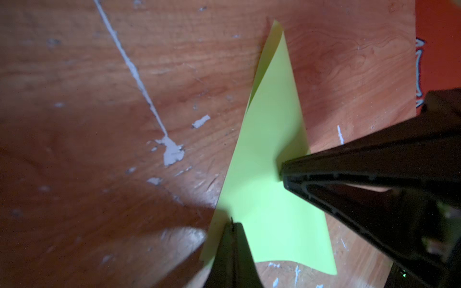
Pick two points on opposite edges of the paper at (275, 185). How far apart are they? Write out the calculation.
Actual span: about 14.2 cm
Edge pixels: (268, 260), (288, 53)
Span in the image = sqrt((288 - 268)^2 + (260 - 53)^2) = 208 px
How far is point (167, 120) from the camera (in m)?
0.074
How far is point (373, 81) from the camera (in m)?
0.220
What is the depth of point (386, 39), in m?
0.246
